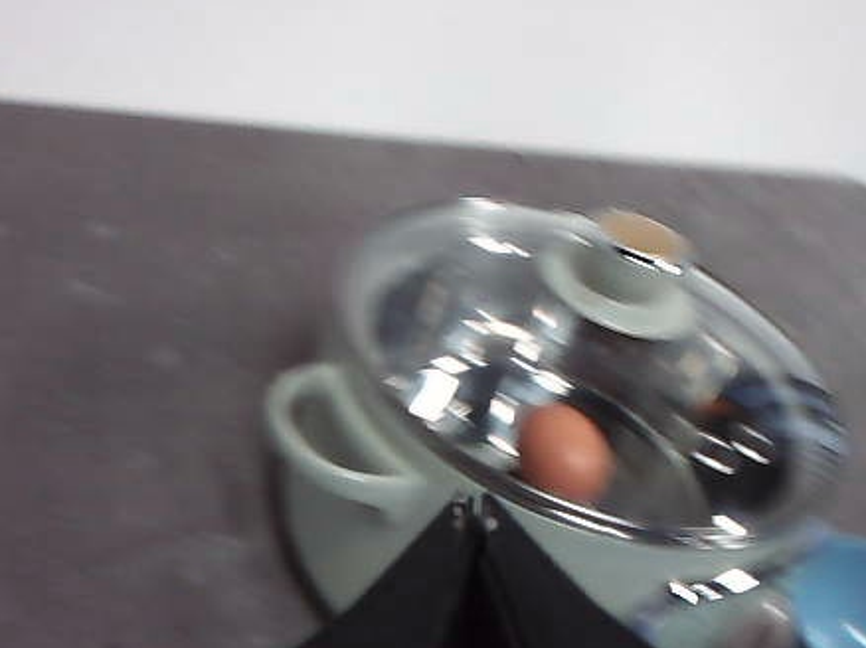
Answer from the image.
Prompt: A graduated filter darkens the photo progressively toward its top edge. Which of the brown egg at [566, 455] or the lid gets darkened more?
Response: The lid.

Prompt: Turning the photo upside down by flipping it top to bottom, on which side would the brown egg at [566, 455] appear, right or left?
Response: Right.

